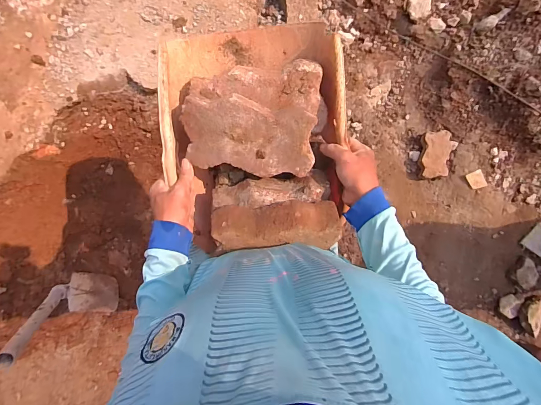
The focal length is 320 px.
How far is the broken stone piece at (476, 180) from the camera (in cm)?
144.4
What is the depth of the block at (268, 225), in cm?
50.2
